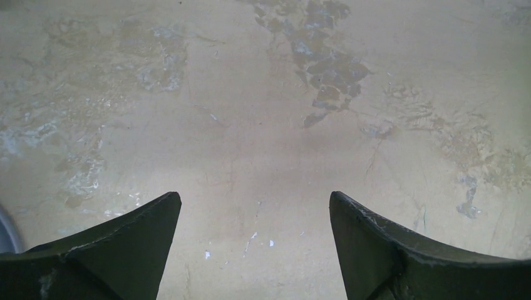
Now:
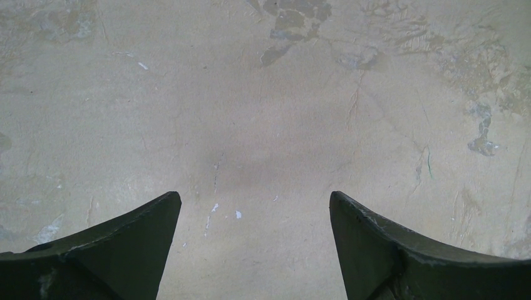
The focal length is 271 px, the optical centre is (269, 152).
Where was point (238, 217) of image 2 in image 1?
[271, 245]
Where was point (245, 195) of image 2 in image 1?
[278, 228]
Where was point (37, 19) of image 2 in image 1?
[141, 73]
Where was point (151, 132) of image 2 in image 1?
[213, 169]
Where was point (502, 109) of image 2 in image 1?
[485, 182]
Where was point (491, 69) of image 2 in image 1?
[479, 148]
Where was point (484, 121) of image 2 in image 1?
[470, 190]
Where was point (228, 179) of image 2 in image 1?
[267, 213]
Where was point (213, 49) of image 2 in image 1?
[268, 110]
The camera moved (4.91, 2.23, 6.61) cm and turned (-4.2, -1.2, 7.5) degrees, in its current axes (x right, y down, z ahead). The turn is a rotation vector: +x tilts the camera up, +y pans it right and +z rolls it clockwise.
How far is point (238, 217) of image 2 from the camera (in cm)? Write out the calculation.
Match in image 1: (271, 245)
Lens distortion: small
With the camera's turn undone = (271, 245) rotated by (4.2, 1.2, -7.5) degrees = (287, 222)
Shift in x = 287 - 238 = 49 px
Pixels from centre = 287 - 269 = 18 px
Depth = (focal length · move right - pixels from centre · move ahead) / shift = (271 · 4.91 - 18 · 6.61) / 49 = (1330.61 - 118.98) / 49 = 1211.63 / 49 = 24.7 cm
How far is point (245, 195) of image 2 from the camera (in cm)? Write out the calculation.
Match in image 1: (278, 228)
Lens distortion: small
With the camera's turn undone = (278, 228) rotated by (4.2, 1.2, -7.5) degrees = (292, 205)
Shift in x = 292 - 245 = 47 px
Pixels from centre = 292 - 269 = 23 px
Depth = (focal length · move right - pixels from centre · move ahead) / shift = (271 · 4.91 - 23 · 6.61) / 47 = (1330.61 - 152.03) / 47 = 1178.58 / 47 = 25.1 cm
